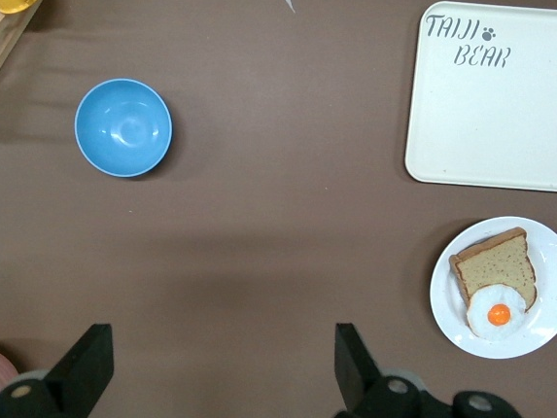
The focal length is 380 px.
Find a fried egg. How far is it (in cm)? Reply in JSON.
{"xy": [495, 315], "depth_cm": 55.7}
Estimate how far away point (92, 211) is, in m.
0.586
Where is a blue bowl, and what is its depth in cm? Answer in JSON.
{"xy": [123, 123], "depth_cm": 56.4}
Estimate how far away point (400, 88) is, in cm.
56.5
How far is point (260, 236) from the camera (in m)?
0.587
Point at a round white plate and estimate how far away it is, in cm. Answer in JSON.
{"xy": [539, 330], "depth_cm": 56.9}
